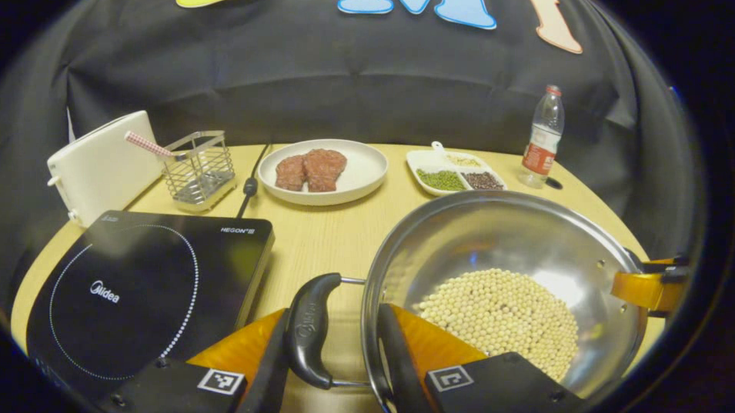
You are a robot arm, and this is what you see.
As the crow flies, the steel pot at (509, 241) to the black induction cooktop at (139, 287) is 36.7 cm.
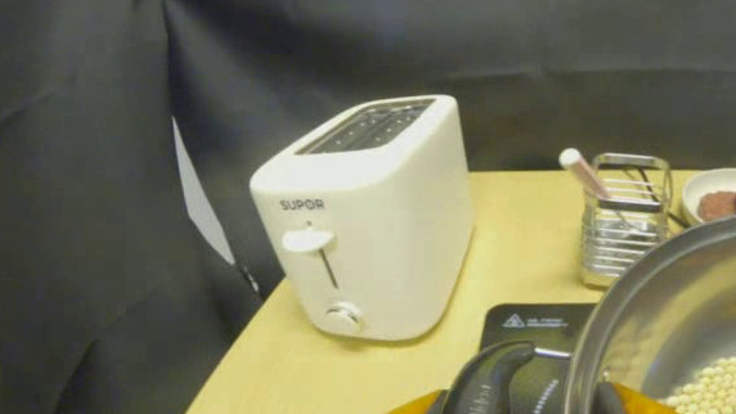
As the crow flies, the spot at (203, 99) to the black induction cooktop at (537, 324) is 69.1 cm.
